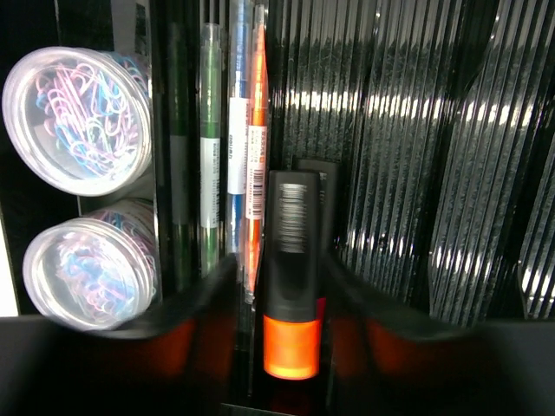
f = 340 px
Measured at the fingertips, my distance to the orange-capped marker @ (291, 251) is 1.5 centimeters.
